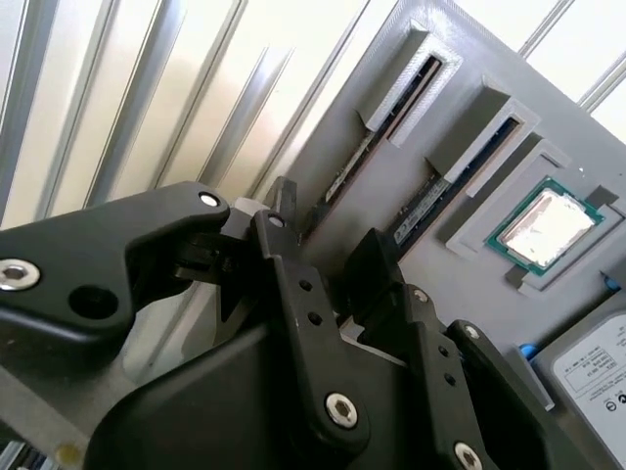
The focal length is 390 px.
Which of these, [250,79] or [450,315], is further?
[450,315]

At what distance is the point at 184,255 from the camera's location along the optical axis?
0.100m

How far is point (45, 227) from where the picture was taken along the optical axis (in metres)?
0.070

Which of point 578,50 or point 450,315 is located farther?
point 450,315

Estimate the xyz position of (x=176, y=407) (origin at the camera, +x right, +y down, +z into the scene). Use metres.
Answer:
(-0.020, 0.026, 0.057)

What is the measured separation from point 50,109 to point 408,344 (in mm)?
164

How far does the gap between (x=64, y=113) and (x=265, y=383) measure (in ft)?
0.491

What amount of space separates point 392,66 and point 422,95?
0.019 meters

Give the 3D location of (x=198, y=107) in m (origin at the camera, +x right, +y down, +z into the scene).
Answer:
(-0.046, -0.051, 0.156)

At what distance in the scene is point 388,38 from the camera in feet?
0.462

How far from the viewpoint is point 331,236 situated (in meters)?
0.179

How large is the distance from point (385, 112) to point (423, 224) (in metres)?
0.047

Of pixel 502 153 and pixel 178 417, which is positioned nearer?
pixel 178 417

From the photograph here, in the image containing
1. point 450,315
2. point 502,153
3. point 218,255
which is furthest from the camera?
point 450,315

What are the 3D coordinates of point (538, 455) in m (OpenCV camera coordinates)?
(0.047, 0.046, 0.079)

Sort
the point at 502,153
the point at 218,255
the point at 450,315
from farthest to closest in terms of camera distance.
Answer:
the point at 450,315 → the point at 502,153 → the point at 218,255

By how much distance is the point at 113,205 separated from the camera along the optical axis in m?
0.088

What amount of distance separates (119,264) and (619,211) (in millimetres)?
192

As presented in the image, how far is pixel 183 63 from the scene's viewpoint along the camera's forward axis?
14.8cm

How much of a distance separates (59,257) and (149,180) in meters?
0.114

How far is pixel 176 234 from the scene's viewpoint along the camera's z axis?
3.73 inches

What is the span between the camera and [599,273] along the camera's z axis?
19.3 centimetres

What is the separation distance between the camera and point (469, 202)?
0.167m
